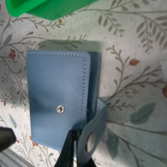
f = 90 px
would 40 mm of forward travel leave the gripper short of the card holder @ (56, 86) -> no
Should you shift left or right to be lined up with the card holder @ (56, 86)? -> left
